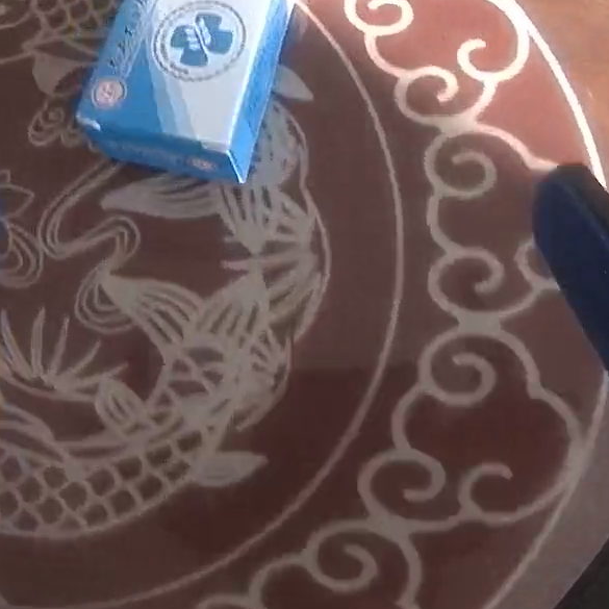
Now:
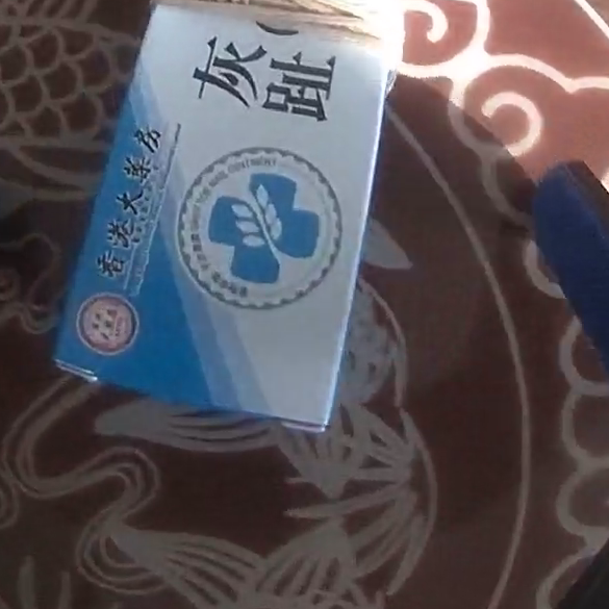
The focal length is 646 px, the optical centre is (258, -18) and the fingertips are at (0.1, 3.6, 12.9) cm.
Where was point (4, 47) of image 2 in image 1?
out of view
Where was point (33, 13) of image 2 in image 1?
out of view
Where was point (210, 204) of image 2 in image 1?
[172, 29]
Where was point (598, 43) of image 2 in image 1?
out of view
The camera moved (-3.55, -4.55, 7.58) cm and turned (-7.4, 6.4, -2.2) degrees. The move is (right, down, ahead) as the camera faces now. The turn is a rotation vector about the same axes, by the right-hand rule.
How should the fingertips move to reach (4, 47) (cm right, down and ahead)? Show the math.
Match in image 1: out of view, so can't triangulate
Estimated depth ≈ 13.9 cm
Right of the camera ≈ -5.8 cm
Down from the camera ≈ 1.5 cm
From the fingertips = (right, down, depth) - fingertips = (-5.8, 1.5, 13.9) - (0.1, 3.6, 12.9) = (-5.9, -2.1, 1.0) cm
Would the fingertips close on that exact spot? no
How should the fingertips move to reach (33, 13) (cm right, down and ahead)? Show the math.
Match in image 1: out of view, so can't triangulate
Estimated depth ≈ 14.3 cm
Right of the camera ≈ -5.2 cm
Down from the camera ≈ 0.7 cm
From the fingertips = (right, down, depth) - fingertips = (-5.2, 0.7, 14.3) - (0.1, 3.6, 12.9) = (-5.3, -2.9, 1.4) cm
Would the fingertips close on that exact spot? no
